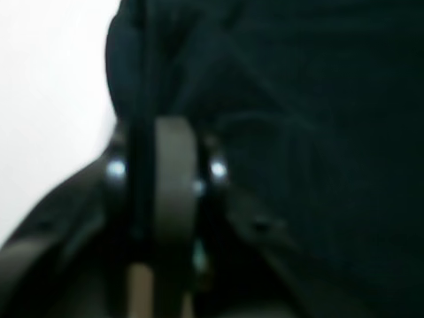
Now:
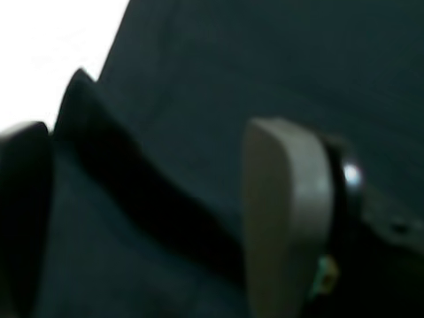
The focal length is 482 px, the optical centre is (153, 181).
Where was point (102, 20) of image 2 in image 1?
out of view
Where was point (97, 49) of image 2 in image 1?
out of view
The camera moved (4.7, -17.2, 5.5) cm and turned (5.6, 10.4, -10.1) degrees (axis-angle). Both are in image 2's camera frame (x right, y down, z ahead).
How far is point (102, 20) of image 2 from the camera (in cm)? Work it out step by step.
Same point in image 1: out of view, so can't triangulate
Depth ≈ 23.7 cm
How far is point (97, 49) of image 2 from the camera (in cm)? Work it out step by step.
Same point in image 1: out of view, so can't triangulate
Depth ≈ 23.1 cm
